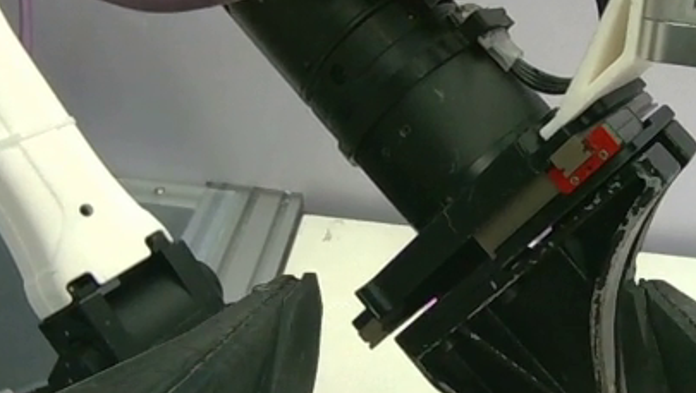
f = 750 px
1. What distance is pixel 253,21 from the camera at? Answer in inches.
Approximately 9.3 inches.
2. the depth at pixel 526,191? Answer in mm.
187 millimeters or so.
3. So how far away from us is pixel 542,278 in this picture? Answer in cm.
It's roughly 20.1 centimeters from the lens.
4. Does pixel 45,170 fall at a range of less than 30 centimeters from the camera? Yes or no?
No
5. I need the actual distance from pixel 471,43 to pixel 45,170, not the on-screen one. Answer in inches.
Roughly 10.7 inches.
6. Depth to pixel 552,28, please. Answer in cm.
Maybe 59.8 centimeters.
